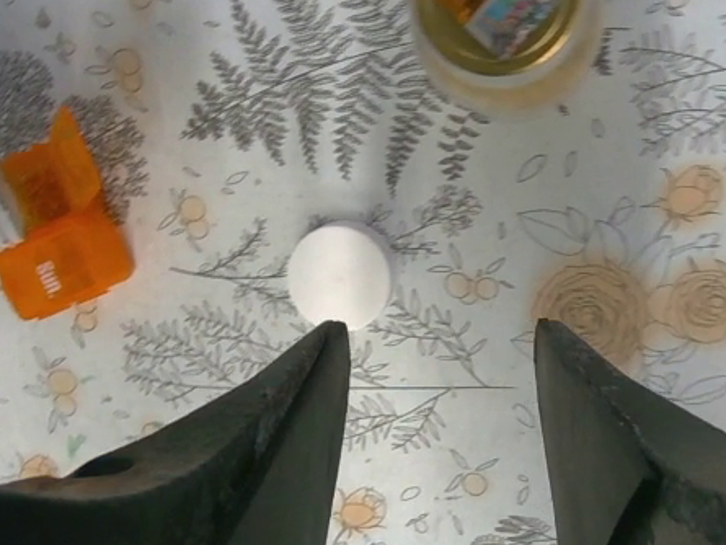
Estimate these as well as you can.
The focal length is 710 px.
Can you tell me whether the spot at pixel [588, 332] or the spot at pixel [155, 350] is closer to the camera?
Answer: The spot at pixel [588, 332]
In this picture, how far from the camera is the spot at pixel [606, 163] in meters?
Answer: Roughly 0.235 meters
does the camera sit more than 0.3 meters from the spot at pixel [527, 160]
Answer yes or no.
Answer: No
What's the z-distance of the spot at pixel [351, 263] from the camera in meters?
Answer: Roughly 0.254 meters
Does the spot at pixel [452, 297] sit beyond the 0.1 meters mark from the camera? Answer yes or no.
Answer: Yes
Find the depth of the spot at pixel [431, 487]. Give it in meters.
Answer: Roughly 0.273 meters
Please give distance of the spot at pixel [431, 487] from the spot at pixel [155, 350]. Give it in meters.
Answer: Roughly 0.122 meters
